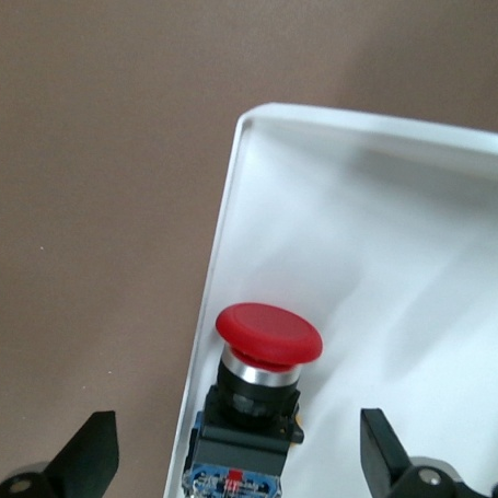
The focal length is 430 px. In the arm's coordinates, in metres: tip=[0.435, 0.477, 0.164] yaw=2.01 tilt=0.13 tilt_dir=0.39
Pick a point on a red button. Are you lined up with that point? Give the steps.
Red button: at (265, 333)
Spot straight below the gripper: (241, 392)
Offset right in the image ≈ 0.011 m
Offset up in the image ≈ 0.023 m
Image right, in the arm's axes = (cos(yaw), sin(yaw)) = (cos(2.01), sin(2.01)) = (-0.425, 0.905)
Image up, in the arm's axes = (-sin(yaw), cos(yaw)) = (-0.905, -0.425)
Move = offset right × image right + offset up × image up = 0.011 × (-0.425, 0.905) + 0.023 × (-0.905, -0.425) = (-0.025, 0.000) m
Goal = tip + move = (0.435, 0.477) + (-0.025, 0.000) = (0.410, 0.477) m
Distance to move = √((-0.025)² + 0.000²) = 0.025 m
Lined up (within 0.02 m)? 0.025 ≥ 0.02, so no
